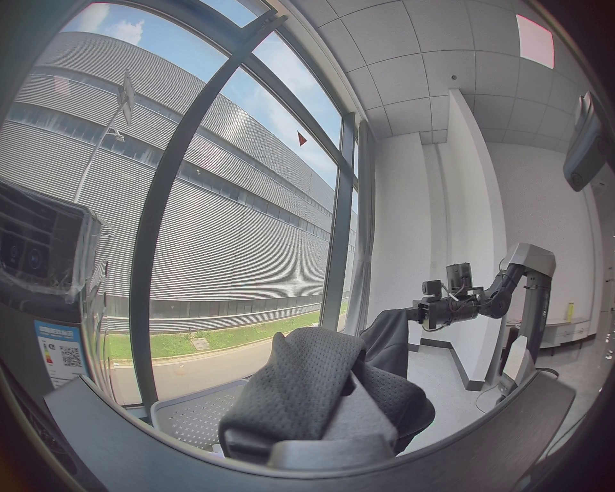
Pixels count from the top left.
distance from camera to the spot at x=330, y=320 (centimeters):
134
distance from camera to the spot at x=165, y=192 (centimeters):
42
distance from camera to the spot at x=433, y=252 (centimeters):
166
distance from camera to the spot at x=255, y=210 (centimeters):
86
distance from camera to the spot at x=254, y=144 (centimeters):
81
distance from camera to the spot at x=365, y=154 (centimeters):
185
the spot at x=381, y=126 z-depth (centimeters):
192
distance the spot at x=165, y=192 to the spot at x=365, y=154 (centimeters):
209
